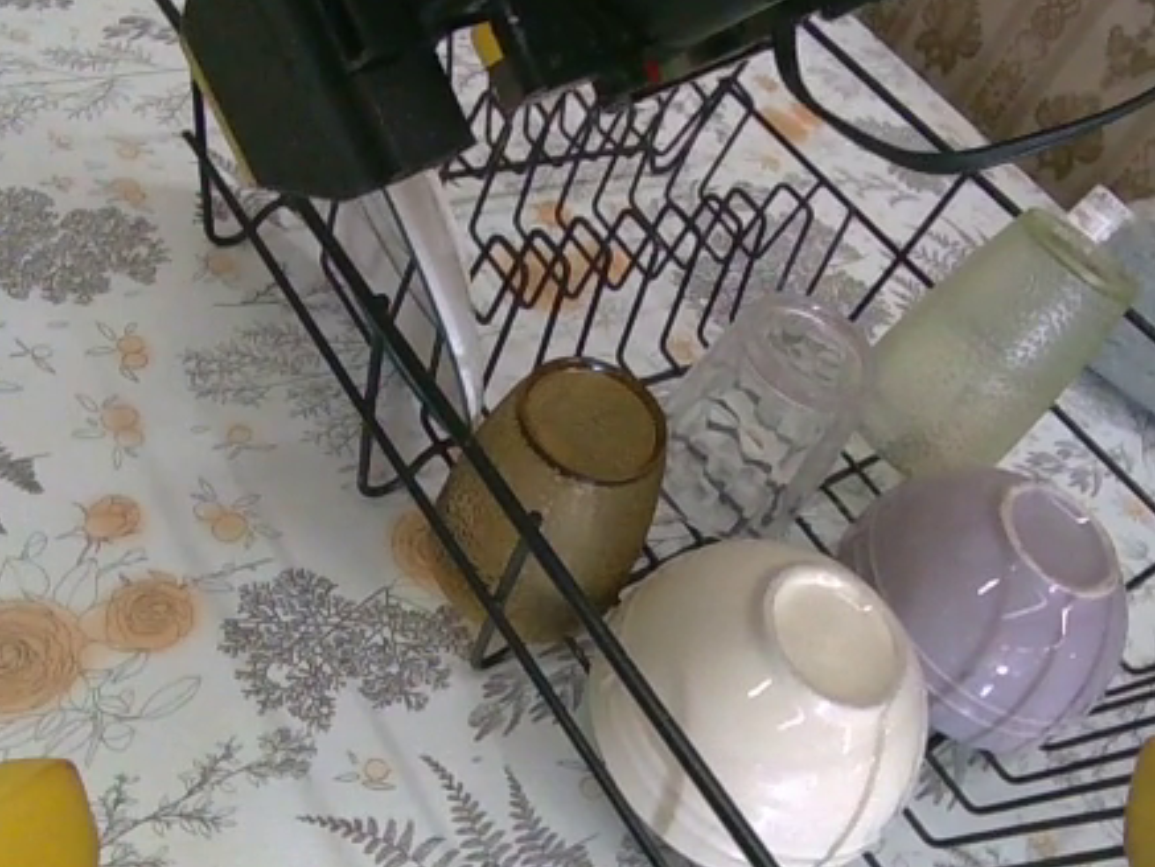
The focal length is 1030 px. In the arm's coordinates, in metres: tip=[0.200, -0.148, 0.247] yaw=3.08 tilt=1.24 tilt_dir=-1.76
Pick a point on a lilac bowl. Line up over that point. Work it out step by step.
Lilac bowl: pixel (992, 566)
Where the gripper would land: below the image
Error right in the image: about 0.204 m
Error up in the image: about 0.175 m
Image right, in the arm's axes = (cos(yaw), sin(yaw)) = (cos(3.08), sin(3.08)) = (-0.998, 0.062)
Image up, in the arm's axes = (-sin(yaw), cos(yaw)) = (-0.062, -0.998)
Move = error right * image right + error up * image up = 0.204 * (-0.998, 0.062) + 0.175 * (-0.062, -0.998) = (-0.214, -0.162) m
Target = tip + move = (0.200, -0.148) + (-0.214, -0.162) = (-0.014, -0.310) m
Distance to move = sqrt((-0.214)^2 + (-0.162)^2) = 0.268 m
Lined up already (within 0.02 m)? 0.268 >= 0.02, so no
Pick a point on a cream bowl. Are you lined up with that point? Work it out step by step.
Cream bowl: pixel (781, 664)
Where the gripper would land: below the image
Error right in the image: about 0.110 m
Error up in the image: about 0.117 m
Image right, in the arm's axes = (cos(yaw), sin(yaw)) = (cos(3.08), sin(3.08)) = (-0.998, 0.062)
Image up, in the arm's axes = (-sin(yaw), cos(yaw)) = (-0.062, -0.998)
Move = error right * image right + error up * image up = 0.110 * (-0.998, 0.062) + 0.117 * (-0.062, -0.998) = (-0.117, -0.110) m
Target = tip + move = (0.200, -0.148) + (-0.117, -0.110) = (0.083, -0.258) m
Distance to move = sqrt((-0.117)^2 + (-0.110)^2) = 0.161 m
Lined up (within 0.02 m)? 0.161 >= 0.02, so no
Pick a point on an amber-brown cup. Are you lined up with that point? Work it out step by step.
Amber-brown cup: pixel (577, 440)
Where the gripper would land: below the image
Error right in the image: about 0.041 m
Error up in the image: about 0.170 m
Image right, in the arm's axes = (cos(yaw), sin(yaw)) = (cos(3.08), sin(3.08)) = (-0.998, 0.062)
Image up, in the arm's axes = (-sin(yaw), cos(yaw)) = (-0.062, -0.998)
Move = error right * image right + error up * image up = 0.041 * (-0.998, 0.062) + 0.170 * (-0.062, -0.998) = (-0.051, -0.167) m
Target = tip + move = (0.200, -0.148) + (-0.051, -0.167) = (0.149, -0.315) m
Distance to move = sqrt((-0.051)^2 + (-0.167)^2) = 0.175 m
Lined up (within 0.02 m)? 0.175 >= 0.02, so no
